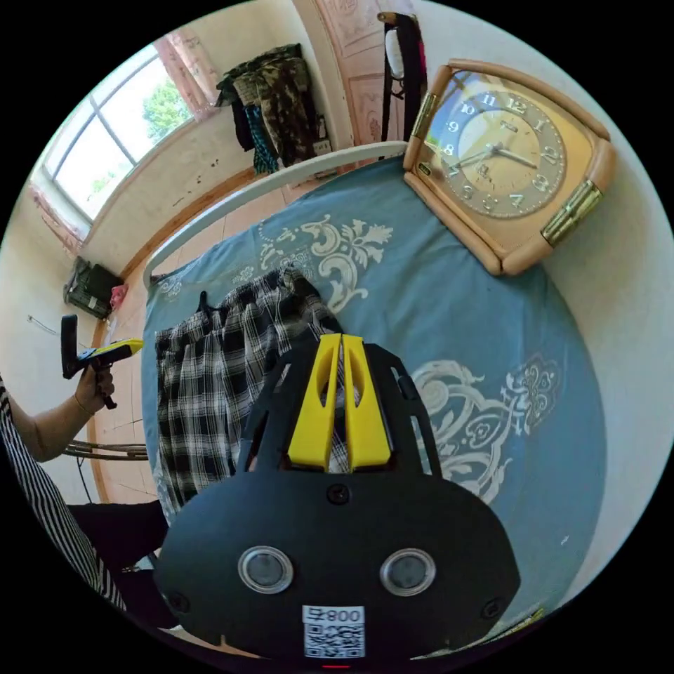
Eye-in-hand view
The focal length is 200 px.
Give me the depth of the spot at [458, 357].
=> The spot at [458, 357] sits about 0.234 m away.
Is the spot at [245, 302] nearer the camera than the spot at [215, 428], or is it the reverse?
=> The spot at [215, 428], I think.
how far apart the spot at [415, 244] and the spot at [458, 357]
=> approx 0.201 m
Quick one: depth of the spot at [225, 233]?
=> 1.362 m.
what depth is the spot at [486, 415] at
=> About 0.202 m from the camera.
